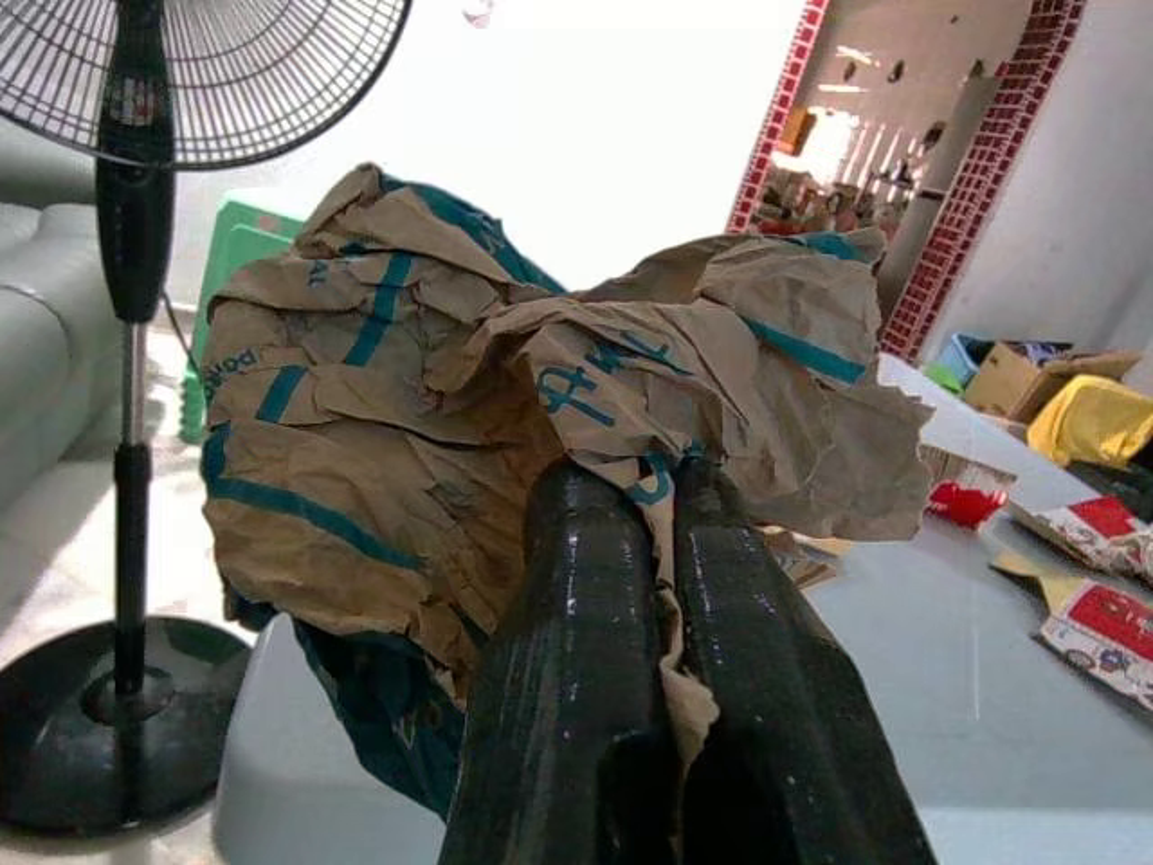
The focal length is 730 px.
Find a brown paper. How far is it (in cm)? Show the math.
Pixel: (370, 473)
Edge pixels: (205, 369), (887, 538)
Size in the image = sqrt((887 - 205)^2 + (538 - 369)^2) = 703 px
Actual size ≈ 11.7 cm
Depth = focal length * actual size / size in the image = 730 * 11.7 / 703 = 12.1 cm
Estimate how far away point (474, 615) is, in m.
0.103
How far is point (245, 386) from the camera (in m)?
0.119
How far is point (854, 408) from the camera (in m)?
0.117
